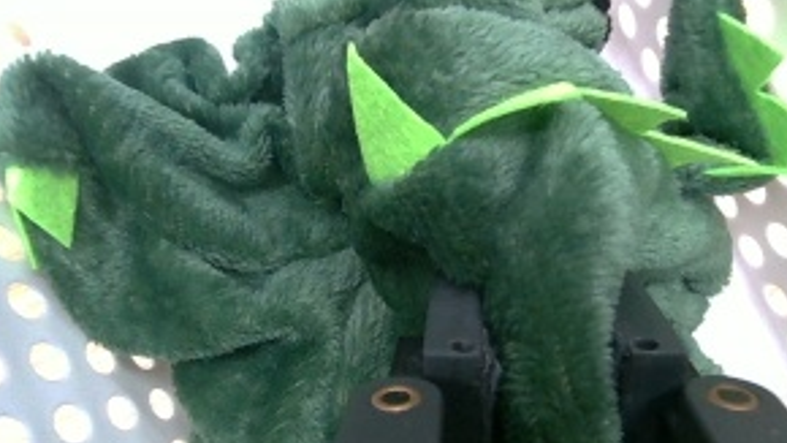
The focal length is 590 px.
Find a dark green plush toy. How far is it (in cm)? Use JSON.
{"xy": [421, 142], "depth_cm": 9.1}
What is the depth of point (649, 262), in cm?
9.7
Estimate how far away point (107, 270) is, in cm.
13.4
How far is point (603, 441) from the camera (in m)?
0.074
